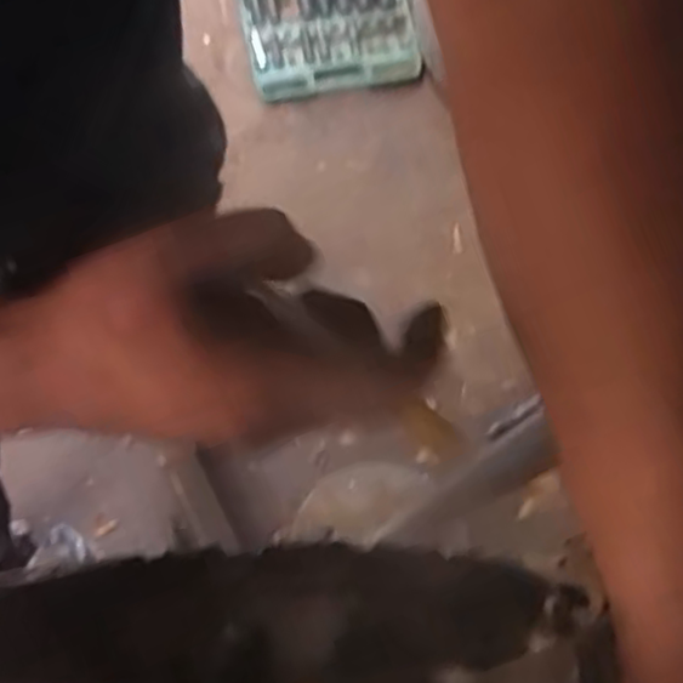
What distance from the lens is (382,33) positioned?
166.7cm

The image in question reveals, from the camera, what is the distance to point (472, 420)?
1.490m

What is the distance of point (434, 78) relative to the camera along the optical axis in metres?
1.646

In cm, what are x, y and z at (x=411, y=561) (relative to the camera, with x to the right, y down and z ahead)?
(4.1, 13.7, 51.6)

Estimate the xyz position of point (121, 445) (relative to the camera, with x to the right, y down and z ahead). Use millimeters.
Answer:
(-372, 179, 1373)

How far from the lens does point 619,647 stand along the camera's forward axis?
1.035 feet

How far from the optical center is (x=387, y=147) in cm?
161.5

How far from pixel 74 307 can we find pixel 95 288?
0.034 ft

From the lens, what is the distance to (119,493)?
136.4 cm

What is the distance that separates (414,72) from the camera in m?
1.648

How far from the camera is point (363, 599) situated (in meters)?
0.527

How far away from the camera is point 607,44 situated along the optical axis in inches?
12.36

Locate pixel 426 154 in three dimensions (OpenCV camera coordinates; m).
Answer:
(0.143, -0.330, 1.602)

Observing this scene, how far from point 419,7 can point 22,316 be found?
1.530m
